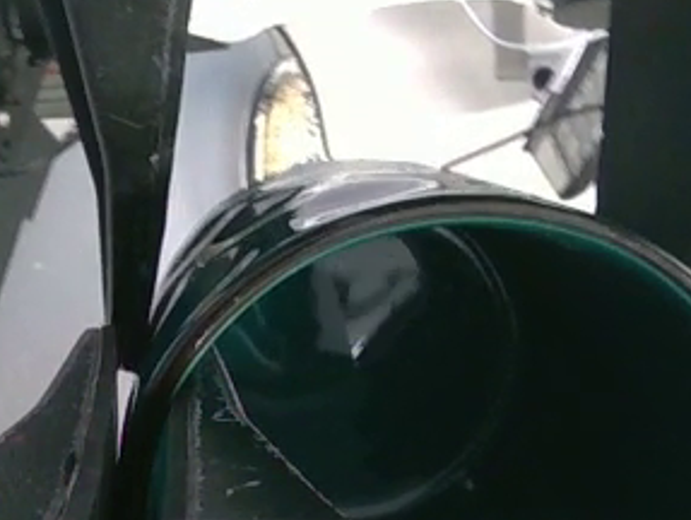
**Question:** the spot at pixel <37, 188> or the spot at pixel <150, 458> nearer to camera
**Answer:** It's the spot at pixel <150, 458>.

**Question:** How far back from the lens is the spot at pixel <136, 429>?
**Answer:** It's 0.10 meters away.

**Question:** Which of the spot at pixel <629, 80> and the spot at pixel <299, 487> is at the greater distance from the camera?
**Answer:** The spot at pixel <629, 80> is further away.

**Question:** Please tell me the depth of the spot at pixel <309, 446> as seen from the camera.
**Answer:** It's about 0.19 meters away.

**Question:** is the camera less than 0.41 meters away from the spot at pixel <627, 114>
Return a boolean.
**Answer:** true

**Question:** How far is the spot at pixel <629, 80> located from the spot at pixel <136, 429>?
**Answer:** 0.12 meters or so.

